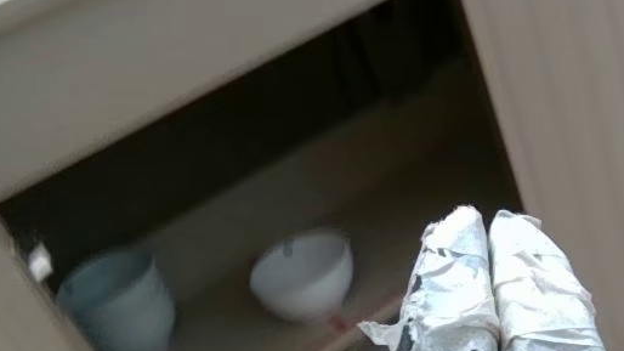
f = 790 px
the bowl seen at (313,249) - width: 11.8 centimetres
